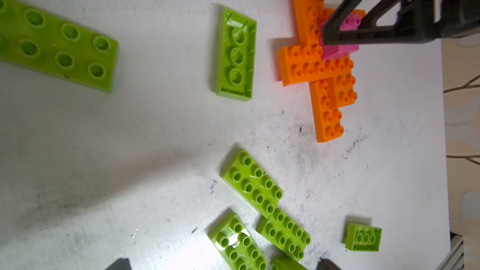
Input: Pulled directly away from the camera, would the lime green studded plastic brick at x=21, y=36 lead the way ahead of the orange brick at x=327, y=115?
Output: No
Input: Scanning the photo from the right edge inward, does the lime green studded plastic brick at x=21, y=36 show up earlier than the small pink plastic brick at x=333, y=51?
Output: No
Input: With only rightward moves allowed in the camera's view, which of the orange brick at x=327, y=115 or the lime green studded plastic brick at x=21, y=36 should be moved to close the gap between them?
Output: The lime green studded plastic brick
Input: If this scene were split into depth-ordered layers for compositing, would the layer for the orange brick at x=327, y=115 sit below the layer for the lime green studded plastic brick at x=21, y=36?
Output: Yes
